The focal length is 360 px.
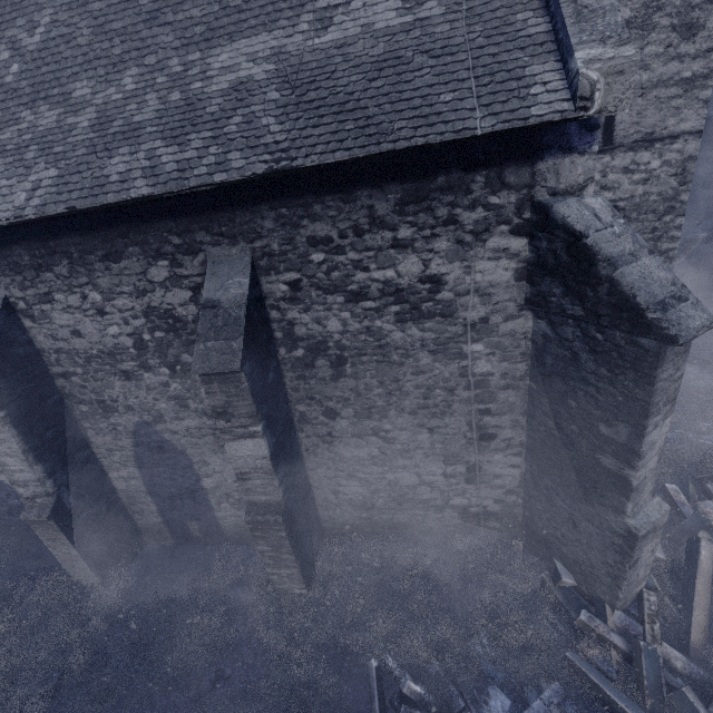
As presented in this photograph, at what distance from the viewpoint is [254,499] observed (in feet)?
18.0

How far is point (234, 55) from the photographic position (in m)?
4.64

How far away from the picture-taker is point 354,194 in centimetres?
445

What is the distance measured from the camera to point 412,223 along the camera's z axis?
14.8 feet

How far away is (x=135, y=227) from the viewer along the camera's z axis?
5.00 metres

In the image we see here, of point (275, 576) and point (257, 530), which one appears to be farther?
point (275, 576)

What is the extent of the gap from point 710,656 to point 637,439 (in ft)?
11.9

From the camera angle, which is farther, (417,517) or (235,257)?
(417,517)

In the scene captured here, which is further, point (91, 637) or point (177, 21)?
point (91, 637)

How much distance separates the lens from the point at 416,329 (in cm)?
511

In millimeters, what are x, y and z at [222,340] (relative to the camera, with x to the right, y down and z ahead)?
(-1721, -207, 4570)

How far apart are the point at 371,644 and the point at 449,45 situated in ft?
26.6

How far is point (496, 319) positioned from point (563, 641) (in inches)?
189

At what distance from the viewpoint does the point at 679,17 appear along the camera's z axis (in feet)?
16.7

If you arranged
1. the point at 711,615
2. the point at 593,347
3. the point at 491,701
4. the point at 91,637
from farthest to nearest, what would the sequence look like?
the point at 91,637
the point at 711,615
the point at 491,701
the point at 593,347

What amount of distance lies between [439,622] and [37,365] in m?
7.91

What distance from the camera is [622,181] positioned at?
602 centimetres

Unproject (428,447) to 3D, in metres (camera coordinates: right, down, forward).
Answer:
(1.20, 1.52, 5.97)

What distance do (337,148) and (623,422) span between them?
4.44 meters

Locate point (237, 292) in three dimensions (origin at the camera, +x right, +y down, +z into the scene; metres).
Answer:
(-1.59, -0.86, 4.78)

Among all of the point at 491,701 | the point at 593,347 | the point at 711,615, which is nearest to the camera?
the point at 593,347

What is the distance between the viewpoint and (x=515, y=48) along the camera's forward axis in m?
3.74

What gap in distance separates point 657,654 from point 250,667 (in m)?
5.74
